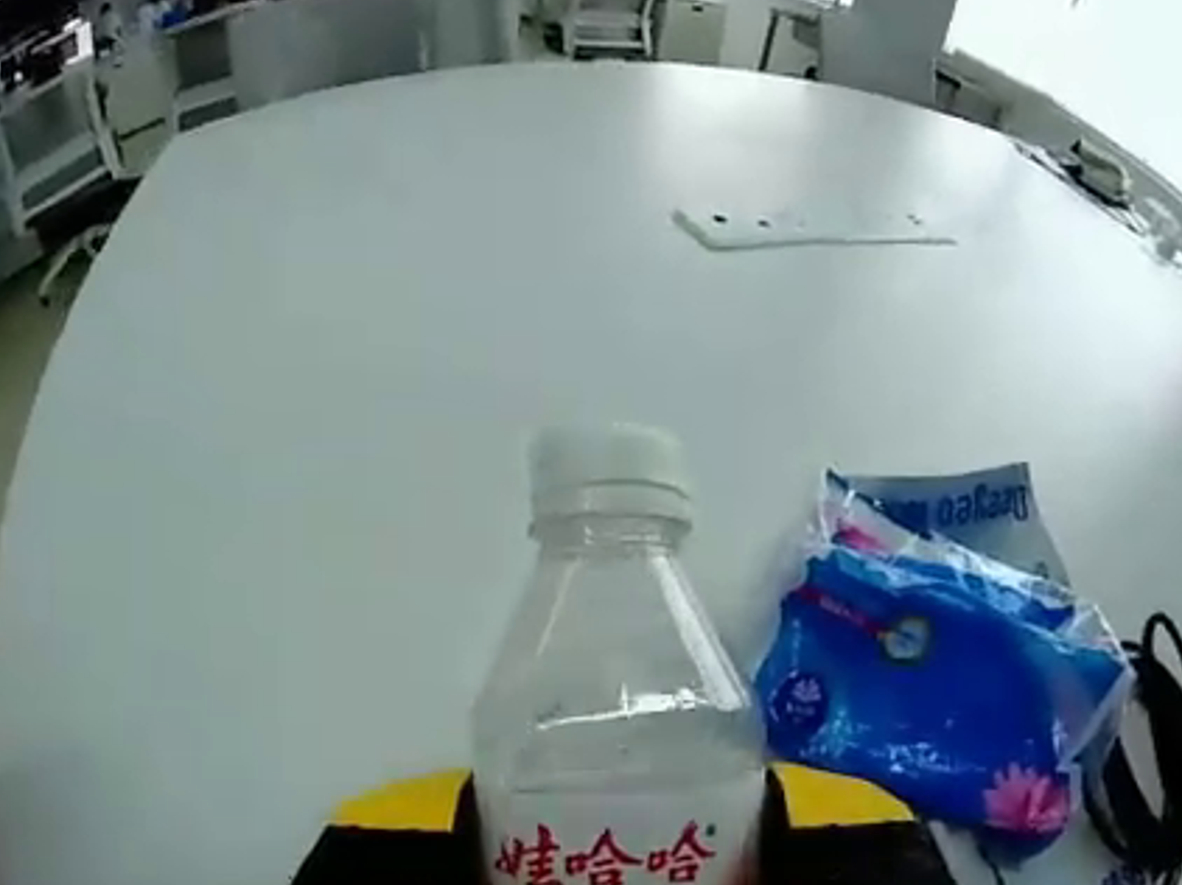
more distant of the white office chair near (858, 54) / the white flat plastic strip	white office chair
